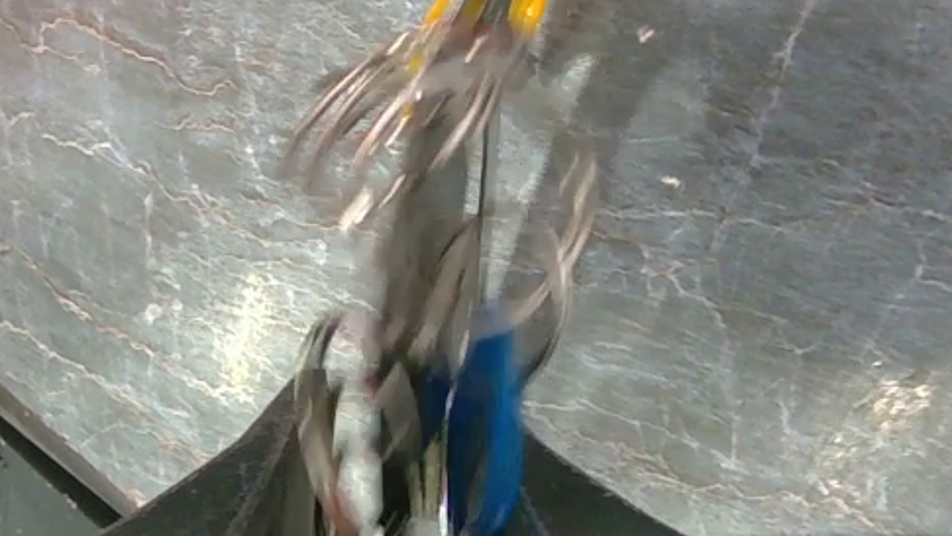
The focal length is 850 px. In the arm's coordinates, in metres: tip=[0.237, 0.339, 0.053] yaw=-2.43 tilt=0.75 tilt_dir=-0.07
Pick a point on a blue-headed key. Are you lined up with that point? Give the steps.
Blue-headed key: at (485, 403)
Where the gripper would land if lowered straight down: (496, 313)
Gap right in the picture ~ 0.027 m
Gap up in the picture ~ 0.013 m (measured in the arm's xy plane; from this camera angle, the point appears below the landing spot)
Picture right, in the arm's axes = (cos(yaw), sin(yaw)) = (cos(-2.43), sin(-2.43)) = (-0.757, -0.653)
Picture up, in the arm's axes = (-sin(yaw), cos(yaw)) = (0.653, -0.757)
Move = gap right * picture right + gap up * picture up = 0.027 * (-0.757, -0.653) + 0.013 * (0.653, -0.757) = (-0.012, -0.027) m
Target = tip + move = (0.237, 0.339) + (-0.012, -0.027) = (0.225, 0.312) m
Distance to move = sqrt((-0.012)**2 + (-0.027)**2) = 0.030 m
Lined up (within 0.02 m)? 0.030 >= 0.02, so no
